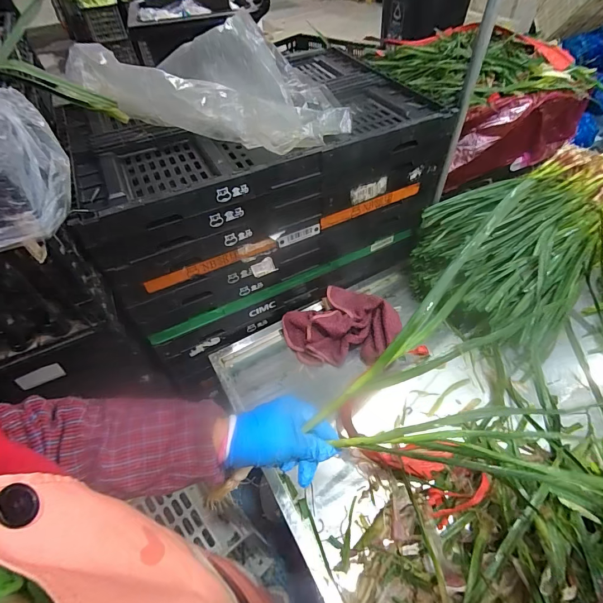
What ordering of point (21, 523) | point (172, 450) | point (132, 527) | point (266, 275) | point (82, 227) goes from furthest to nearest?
point (266, 275) → point (82, 227) → point (172, 450) → point (132, 527) → point (21, 523)

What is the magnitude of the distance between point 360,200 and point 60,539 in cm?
55.8

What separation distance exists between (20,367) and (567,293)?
0.93m

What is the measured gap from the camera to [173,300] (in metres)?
0.57

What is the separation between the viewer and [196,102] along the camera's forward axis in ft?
1.46

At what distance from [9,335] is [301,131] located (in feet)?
1.47

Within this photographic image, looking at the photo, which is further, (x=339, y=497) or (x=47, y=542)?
(x=339, y=497)

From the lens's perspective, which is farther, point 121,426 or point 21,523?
point 121,426

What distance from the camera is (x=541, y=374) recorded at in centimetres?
62.2

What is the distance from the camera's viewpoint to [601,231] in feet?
2.38

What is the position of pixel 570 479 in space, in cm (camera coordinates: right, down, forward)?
(35.8, 23.7, 46.6)

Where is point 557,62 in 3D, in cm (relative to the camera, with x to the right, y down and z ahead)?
(60.2, -56.2, 82.2)

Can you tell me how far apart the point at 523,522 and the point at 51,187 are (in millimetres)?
646

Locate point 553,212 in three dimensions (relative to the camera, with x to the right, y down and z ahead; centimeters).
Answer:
(49.5, -17.5, 68.6)

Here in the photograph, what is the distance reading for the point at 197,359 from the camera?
692 mm

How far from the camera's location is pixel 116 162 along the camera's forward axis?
1.746ft

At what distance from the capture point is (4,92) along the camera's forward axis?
0.38 meters

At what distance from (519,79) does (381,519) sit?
3.184 feet

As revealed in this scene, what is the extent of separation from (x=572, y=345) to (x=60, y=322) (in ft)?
2.75

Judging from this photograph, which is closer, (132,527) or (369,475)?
(132,527)

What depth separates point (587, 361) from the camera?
0.63m

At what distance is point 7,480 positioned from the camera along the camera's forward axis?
0.672ft

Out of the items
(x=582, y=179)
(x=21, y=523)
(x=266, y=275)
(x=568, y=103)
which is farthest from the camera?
(x=568, y=103)
